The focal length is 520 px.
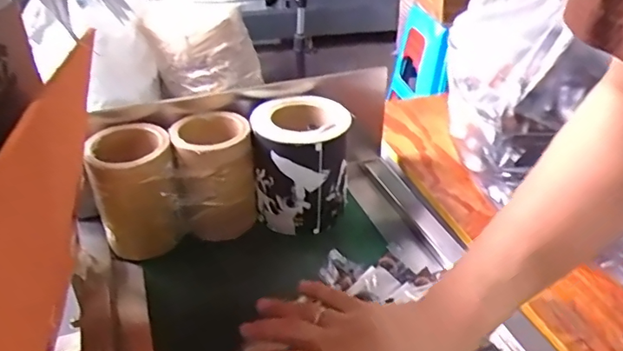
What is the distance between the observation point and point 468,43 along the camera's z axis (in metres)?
0.671

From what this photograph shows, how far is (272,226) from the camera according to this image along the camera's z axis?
67.5cm

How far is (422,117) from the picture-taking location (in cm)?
99.6

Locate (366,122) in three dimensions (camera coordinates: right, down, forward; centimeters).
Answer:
(8.6, -8.2, 80.8)

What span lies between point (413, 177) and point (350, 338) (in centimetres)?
42.7

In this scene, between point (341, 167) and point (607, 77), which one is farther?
point (341, 167)

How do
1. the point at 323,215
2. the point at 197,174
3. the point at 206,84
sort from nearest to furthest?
the point at 197,174 < the point at 323,215 < the point at 206,84

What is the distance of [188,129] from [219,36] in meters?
1.235

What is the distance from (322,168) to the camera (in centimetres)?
62.0

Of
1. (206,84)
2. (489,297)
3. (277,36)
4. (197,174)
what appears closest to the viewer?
(489,297)

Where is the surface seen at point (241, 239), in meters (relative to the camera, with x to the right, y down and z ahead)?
(-0.091, 0.083, 0.670)

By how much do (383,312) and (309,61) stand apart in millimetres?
2477

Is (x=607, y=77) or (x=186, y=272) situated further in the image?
(x=186, y=272)

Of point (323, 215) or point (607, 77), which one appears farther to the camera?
point (323, 215)

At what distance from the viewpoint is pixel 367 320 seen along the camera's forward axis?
37.2cm

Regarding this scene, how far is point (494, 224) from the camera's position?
1.211 feet

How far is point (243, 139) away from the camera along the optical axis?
23.85 inches

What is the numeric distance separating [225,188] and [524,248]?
37.1 cm

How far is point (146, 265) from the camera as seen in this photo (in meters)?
0.632

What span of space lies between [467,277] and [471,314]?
0.026 m

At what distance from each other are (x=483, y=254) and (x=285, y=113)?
360 mm

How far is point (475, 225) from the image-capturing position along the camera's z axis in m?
0.664

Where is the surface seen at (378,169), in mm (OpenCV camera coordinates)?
(108, -9, 826)
